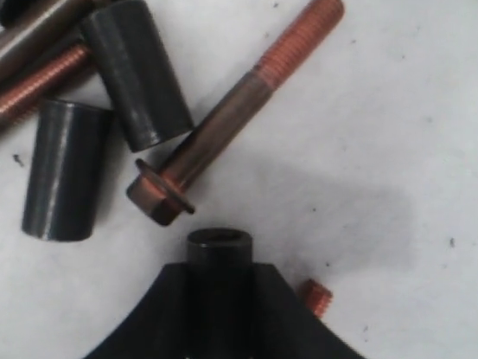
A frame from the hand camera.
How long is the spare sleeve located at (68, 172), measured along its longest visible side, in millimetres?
~34 mm

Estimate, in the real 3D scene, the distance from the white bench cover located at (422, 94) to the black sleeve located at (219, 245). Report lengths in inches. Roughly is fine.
~3 in

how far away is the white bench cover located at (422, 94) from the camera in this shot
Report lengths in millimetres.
~123 mm

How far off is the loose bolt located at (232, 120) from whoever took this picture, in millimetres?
~112 mm

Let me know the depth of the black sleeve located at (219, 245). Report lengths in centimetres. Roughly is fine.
~10 cm

